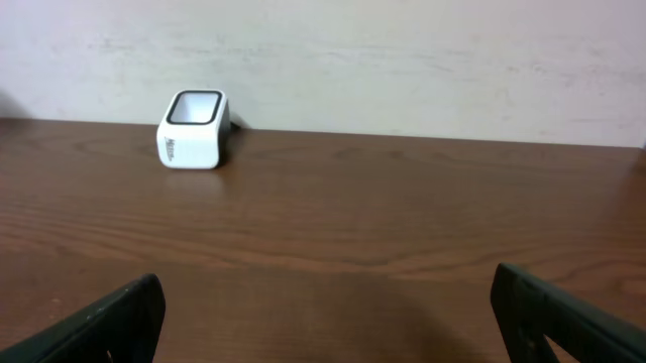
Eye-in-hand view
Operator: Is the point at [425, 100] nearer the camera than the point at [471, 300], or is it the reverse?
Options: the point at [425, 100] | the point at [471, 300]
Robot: the point at [471, 300]
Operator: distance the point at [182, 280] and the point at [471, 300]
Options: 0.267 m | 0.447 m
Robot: 0.267 m
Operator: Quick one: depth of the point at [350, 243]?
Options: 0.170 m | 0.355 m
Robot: 0.355 m
